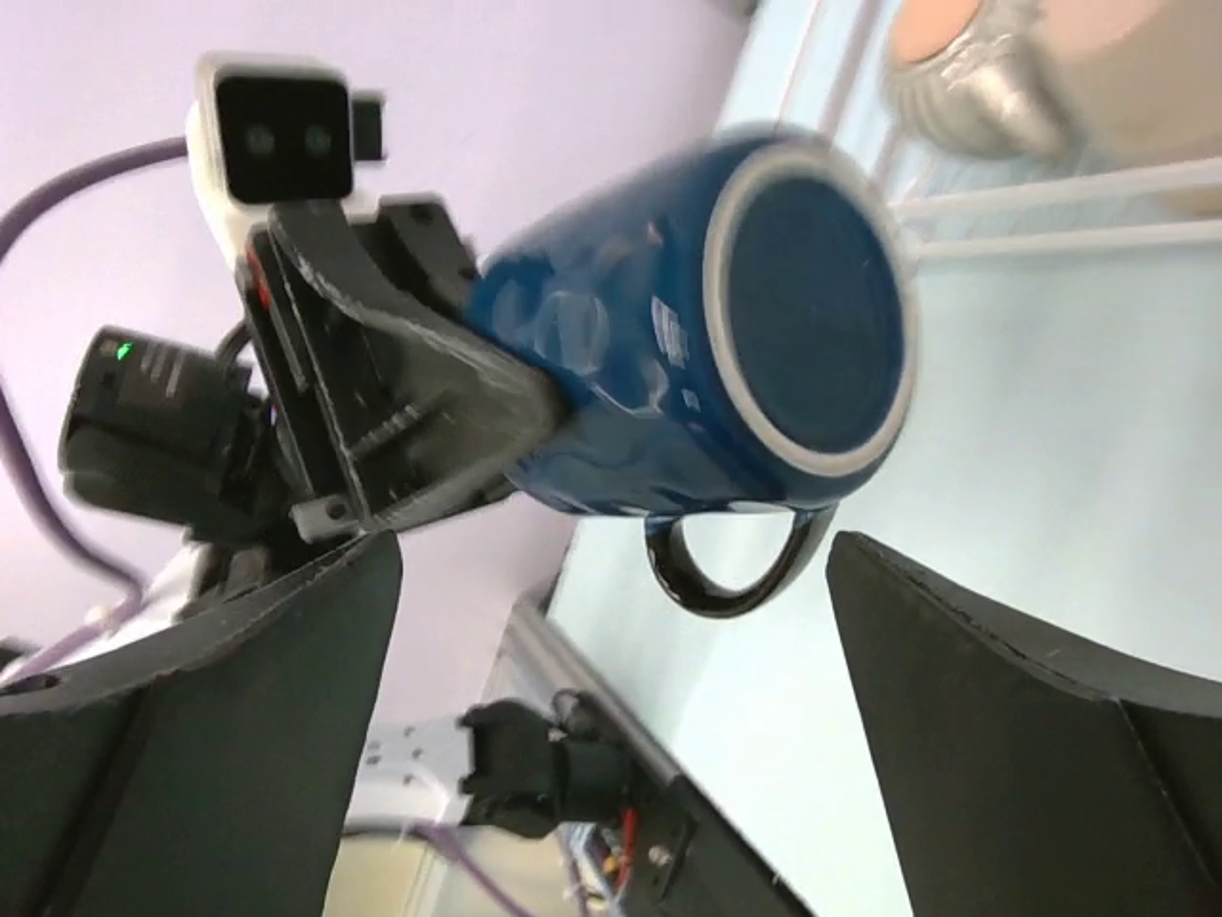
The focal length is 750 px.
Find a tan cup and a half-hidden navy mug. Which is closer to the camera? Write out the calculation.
Tan cup: pixel (1131, 65), depth ≈ 25.3 cm
Half-hidden navy mug: pixel (715, 306), depth ≈ 13.9 cm
Compare the depths: 13.9 < 25.3
Closer to the camera: half-hidden navy mug
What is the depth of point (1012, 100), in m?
0.342
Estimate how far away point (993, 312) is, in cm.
43.5
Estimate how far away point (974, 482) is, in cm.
41.6
